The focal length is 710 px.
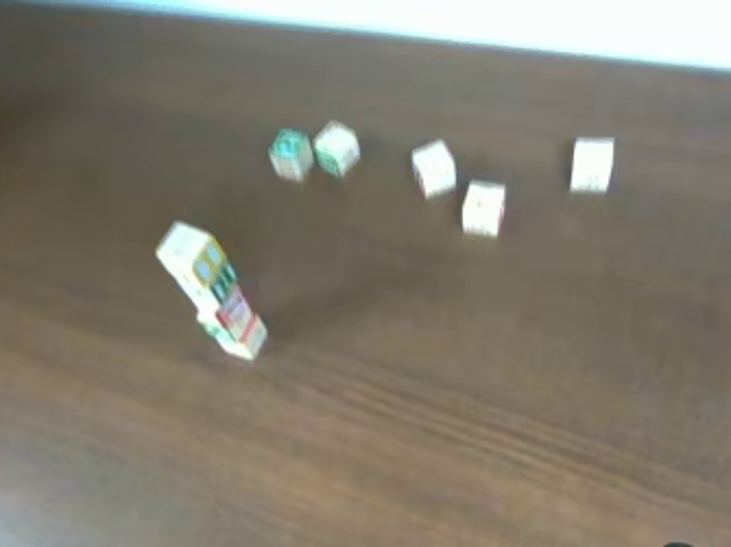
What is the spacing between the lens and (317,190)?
0.695m

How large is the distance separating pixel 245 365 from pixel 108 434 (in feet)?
0.437

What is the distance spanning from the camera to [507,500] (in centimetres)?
51.1

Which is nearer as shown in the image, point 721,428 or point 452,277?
point 721,428

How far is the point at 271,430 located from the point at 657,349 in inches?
12.06

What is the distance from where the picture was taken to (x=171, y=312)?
2.111 feet

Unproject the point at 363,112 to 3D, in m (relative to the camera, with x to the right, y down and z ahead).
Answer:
(-0.004, -0.164, 0.740)

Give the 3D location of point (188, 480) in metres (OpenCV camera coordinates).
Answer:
(-0.143, 0.168, 0.554)

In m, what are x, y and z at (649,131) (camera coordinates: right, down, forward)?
(0.253, -0.126, 0.666)

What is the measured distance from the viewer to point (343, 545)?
510 mm

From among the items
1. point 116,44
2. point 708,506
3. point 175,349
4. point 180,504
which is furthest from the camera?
point 116,44

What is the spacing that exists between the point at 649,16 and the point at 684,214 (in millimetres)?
193

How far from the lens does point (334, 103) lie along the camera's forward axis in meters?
0.752

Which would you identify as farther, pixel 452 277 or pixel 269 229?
pixel 269 229

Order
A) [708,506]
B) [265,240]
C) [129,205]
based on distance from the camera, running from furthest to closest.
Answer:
[129,205] → [265,240] → [708,506]

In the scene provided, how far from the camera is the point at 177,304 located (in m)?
0.649

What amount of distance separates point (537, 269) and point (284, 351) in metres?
0.225

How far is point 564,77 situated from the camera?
0.719 metres

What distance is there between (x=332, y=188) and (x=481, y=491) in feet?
1.049

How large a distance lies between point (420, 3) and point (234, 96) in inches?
8.62

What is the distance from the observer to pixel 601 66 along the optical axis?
717mm

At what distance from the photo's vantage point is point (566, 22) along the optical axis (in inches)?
28.01

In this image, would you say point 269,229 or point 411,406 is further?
point 269,229
